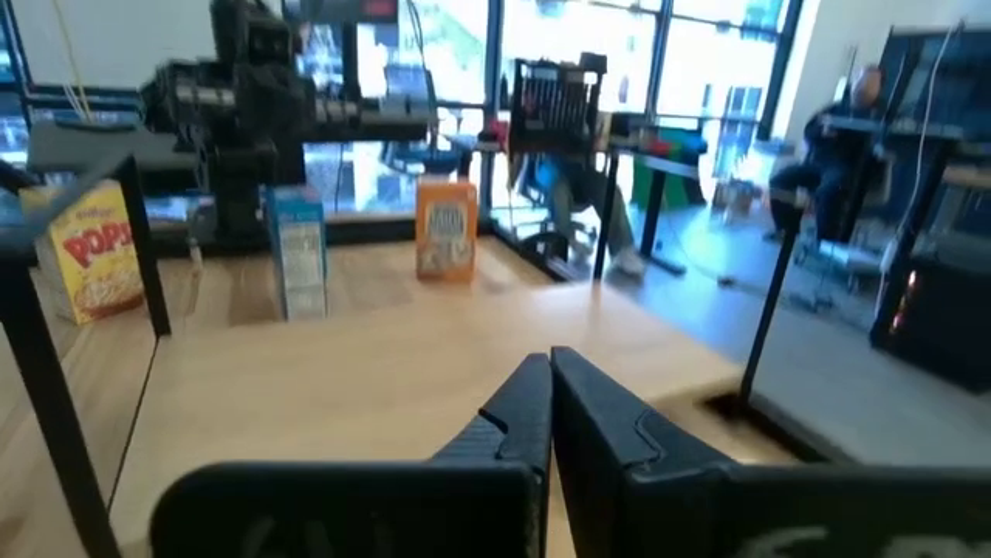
* **true width of the orange cereal box seen at (445, 199):** 7.1 centimeters
* **lens-to-orange cereal box seen at (445, 199) distance:** 59.7 centimeters
* **true length of the orange cereal box seen at (445, 199):** 12.2 centimeters
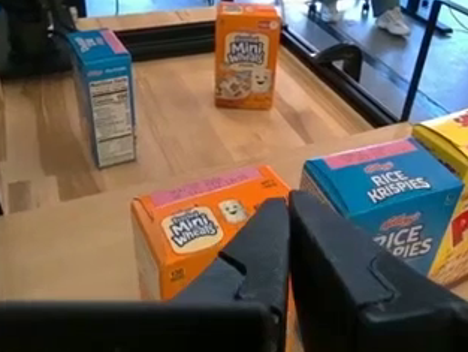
* **true width of the orange box seen at (250, 21):** 7.2 centimeters
* **lens-to-blue box seen at (386, 184) distance:** 23.9 centimeters
* **true length of the orange box seen at (250, 21):** 12.4 centimeters
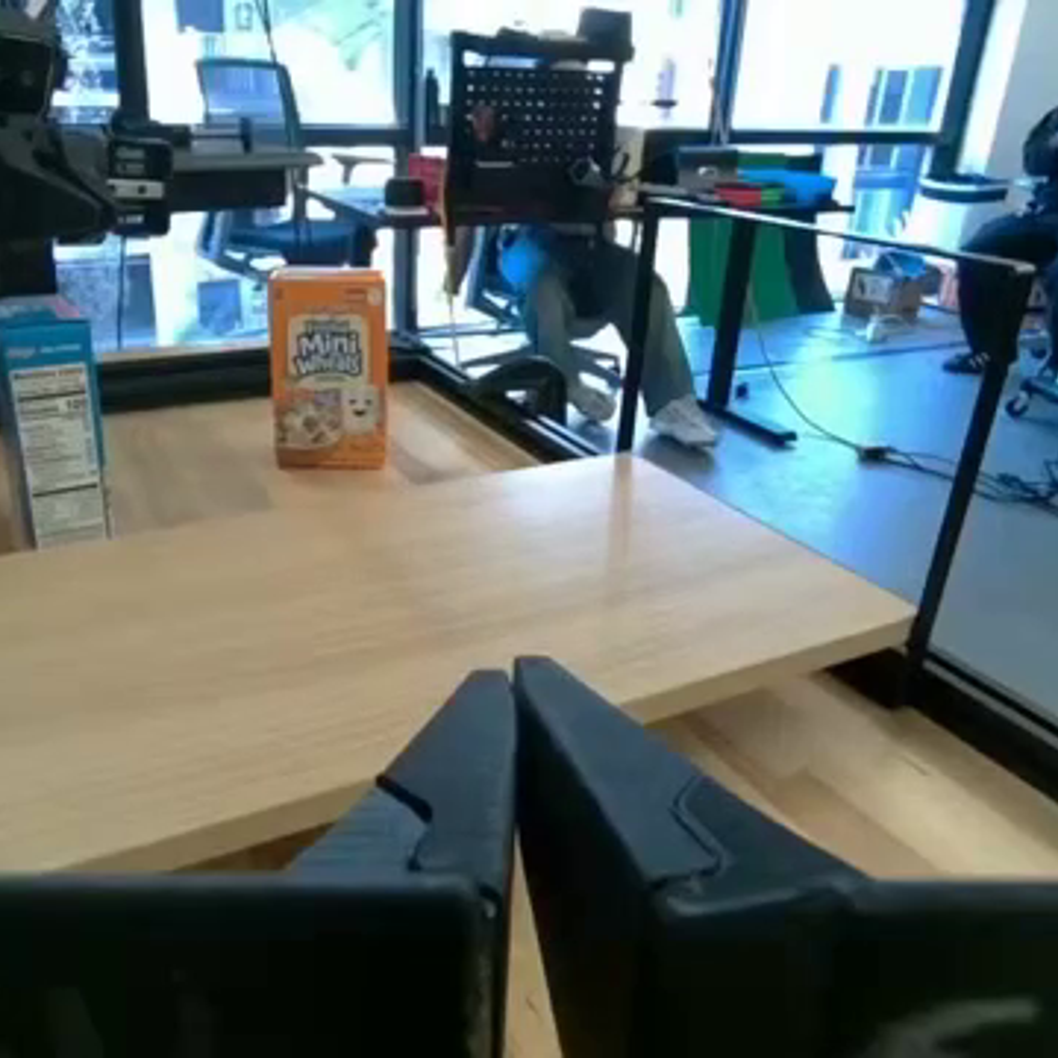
* **lens-to-orange cereal box seen at (327, 298) distance:** 58.3 centimeters
